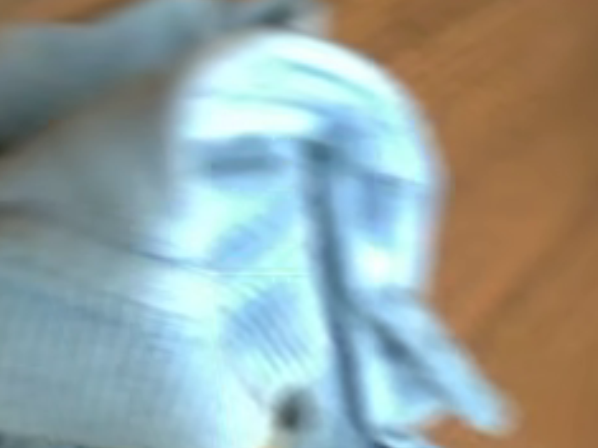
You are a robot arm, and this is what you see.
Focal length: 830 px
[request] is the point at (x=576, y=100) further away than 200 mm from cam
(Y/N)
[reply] Y
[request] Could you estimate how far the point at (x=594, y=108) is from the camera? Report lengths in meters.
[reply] roughly 0.256 m
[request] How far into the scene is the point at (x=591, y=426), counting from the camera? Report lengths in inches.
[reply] roughly 12.0 in
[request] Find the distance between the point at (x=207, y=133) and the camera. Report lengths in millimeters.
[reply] roughly 139 mm
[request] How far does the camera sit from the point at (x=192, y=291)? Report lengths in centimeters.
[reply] roughly 11.0 cm
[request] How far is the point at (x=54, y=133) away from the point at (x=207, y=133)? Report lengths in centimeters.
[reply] roughly 2.6 cm
